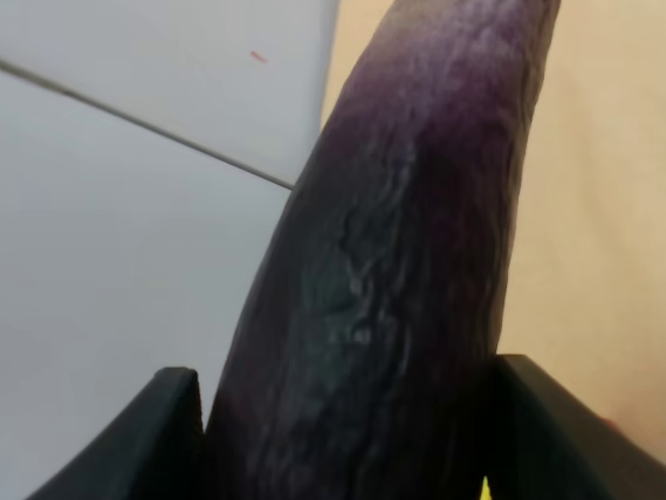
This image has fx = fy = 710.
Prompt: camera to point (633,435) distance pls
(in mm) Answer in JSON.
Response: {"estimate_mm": 275}

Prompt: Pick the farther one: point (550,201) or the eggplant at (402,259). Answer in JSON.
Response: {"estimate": "point (550,201)"}

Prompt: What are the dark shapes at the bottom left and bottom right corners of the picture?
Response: Gripper fingers

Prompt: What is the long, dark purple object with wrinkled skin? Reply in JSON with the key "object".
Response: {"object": "eggplant"}

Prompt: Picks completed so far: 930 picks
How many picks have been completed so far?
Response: So far, 930 picks have been completed.

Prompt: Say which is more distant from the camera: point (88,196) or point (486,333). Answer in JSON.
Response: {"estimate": "point (88,196)"}

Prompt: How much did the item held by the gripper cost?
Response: Can't tell from the photo.

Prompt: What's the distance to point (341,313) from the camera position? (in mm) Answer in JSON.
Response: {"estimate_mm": 91}

